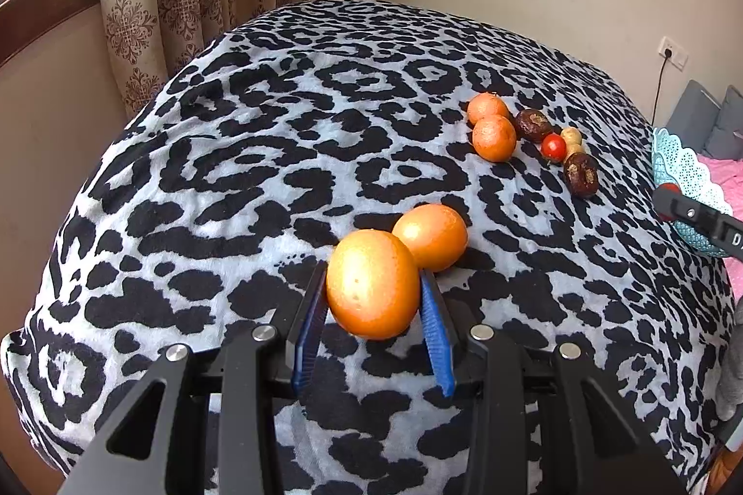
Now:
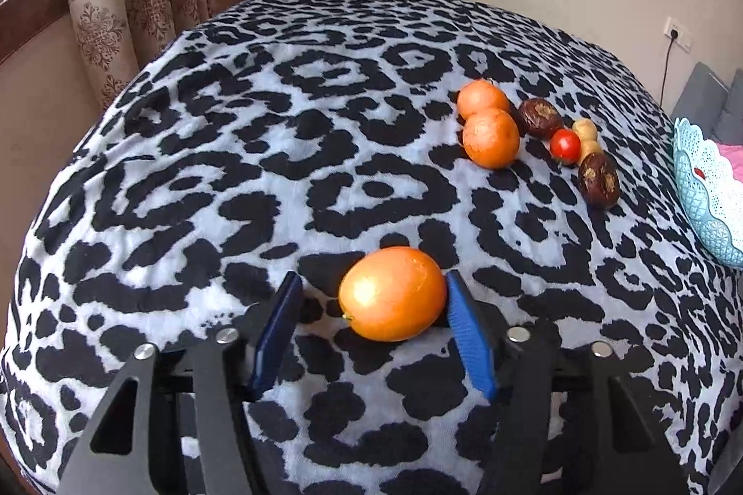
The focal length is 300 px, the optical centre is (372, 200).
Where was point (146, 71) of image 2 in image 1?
[193, 65]
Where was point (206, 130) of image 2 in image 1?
[262, 118]
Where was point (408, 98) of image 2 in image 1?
[428, 105]
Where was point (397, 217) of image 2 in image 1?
[425, 191]
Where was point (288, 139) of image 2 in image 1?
[336, 130]
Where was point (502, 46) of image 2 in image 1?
[504, 64]
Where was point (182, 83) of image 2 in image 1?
[233, 78]
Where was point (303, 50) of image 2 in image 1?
[339, 59]
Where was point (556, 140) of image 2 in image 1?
[546, 142]
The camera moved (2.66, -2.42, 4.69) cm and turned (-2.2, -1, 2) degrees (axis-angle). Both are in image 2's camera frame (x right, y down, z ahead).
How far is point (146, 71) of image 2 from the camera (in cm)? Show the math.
Match in image 1: (193, 65)
Lens distortion: too large to triangulate
Depth ~ 21.4 cm
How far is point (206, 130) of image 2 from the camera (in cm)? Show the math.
Match in image 1: (262, 118)
Lens distortion: too large to triangulate
Depth ~ 18.3 cm
